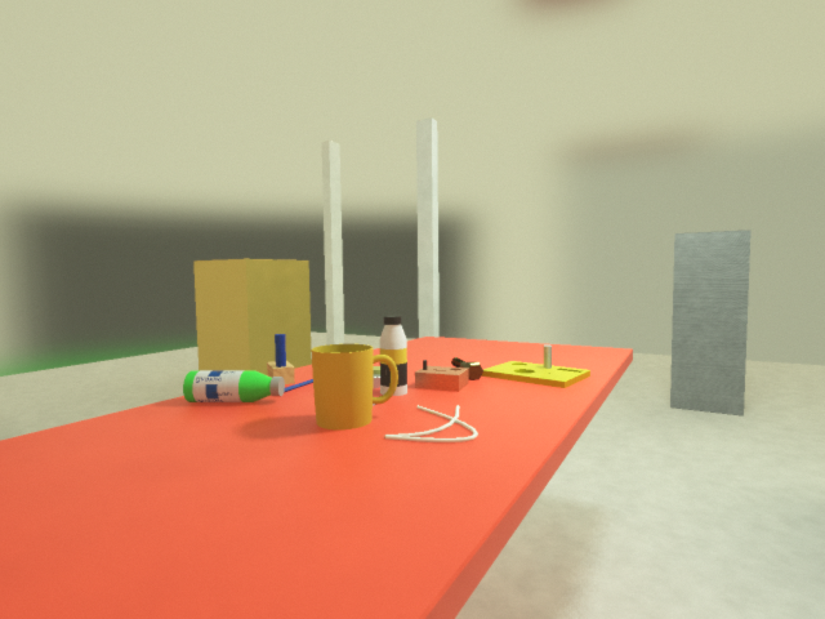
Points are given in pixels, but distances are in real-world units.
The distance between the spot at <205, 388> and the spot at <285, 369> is 0.163 metres.
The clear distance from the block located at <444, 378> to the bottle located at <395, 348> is 0.023 metres.
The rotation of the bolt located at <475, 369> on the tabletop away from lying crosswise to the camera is 76°.
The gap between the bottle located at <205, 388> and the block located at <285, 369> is 0.085 metres.
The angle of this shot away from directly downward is 86°.
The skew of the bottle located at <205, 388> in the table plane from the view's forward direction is 87°.
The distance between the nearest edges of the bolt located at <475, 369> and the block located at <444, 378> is 0.023 metres.
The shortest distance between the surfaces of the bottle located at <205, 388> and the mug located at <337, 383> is 0.104 metres.
